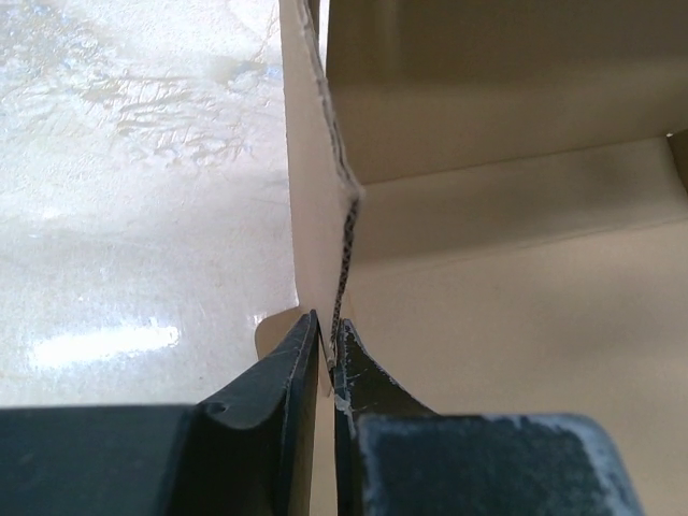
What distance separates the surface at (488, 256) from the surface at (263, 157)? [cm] Roughly 14.8 centimetres.
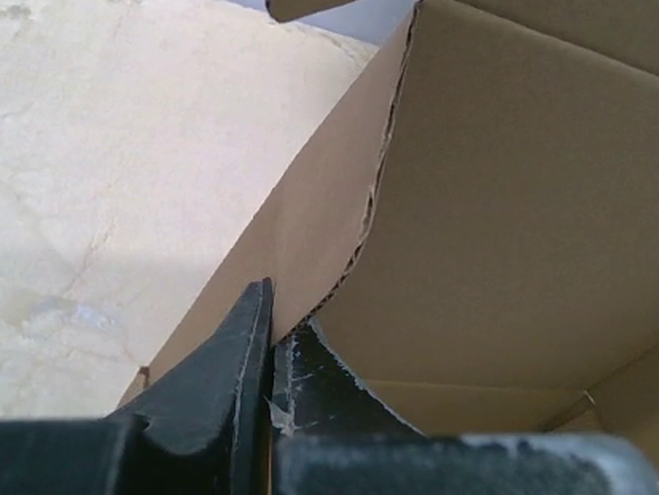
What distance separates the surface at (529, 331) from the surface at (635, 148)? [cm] Roughly 10.4 centimetres.
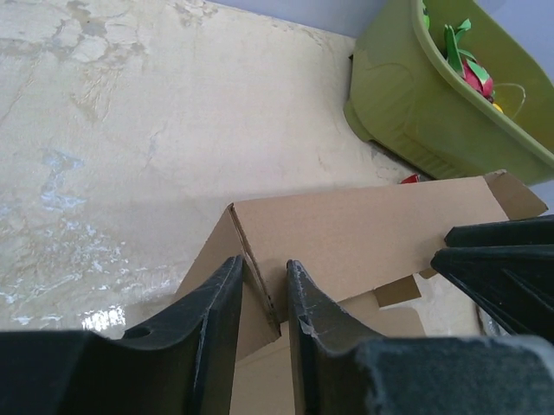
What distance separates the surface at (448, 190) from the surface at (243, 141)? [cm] Roughly 23.7 centimetres.
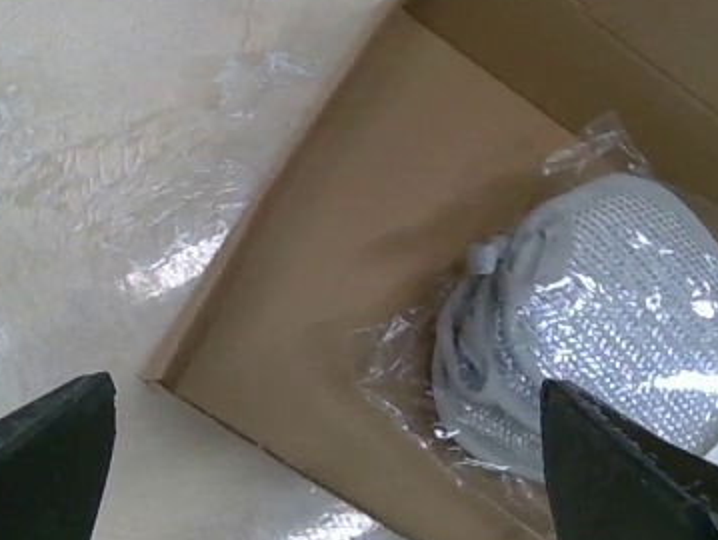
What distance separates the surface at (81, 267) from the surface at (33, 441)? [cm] Roughly 17.4 centimetres.
